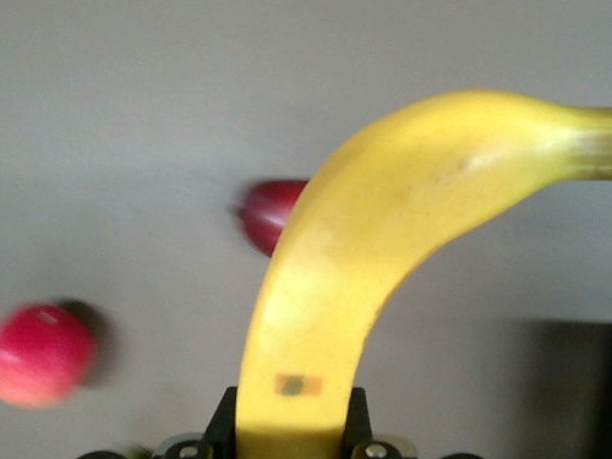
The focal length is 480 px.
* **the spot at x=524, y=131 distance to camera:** 10.9 centimetres.
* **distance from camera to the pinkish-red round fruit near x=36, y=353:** 35.5 centimetres.
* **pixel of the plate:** Not in this picture.
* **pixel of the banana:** x=393, y=235
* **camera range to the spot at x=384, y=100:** 36.7 centimetres.
